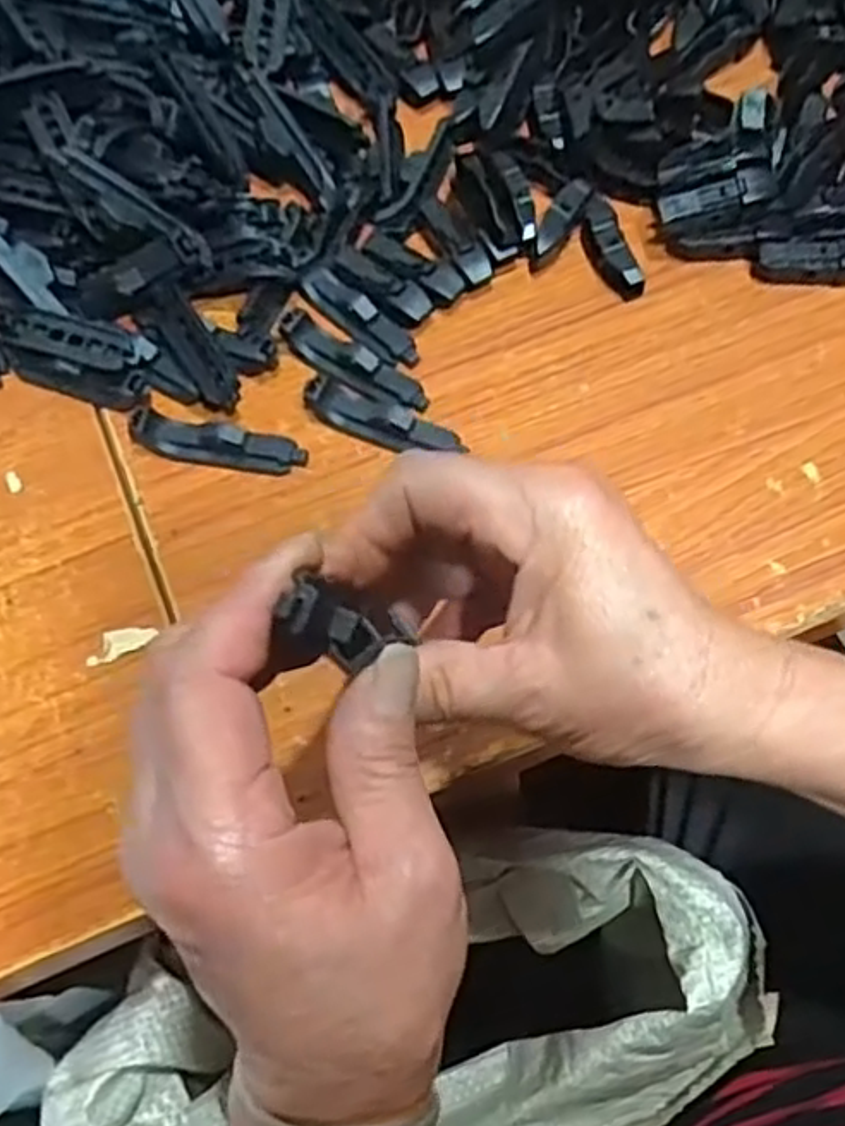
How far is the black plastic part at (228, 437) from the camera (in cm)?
42.7
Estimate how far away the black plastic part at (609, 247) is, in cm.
45.4
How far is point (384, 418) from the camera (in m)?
0.42
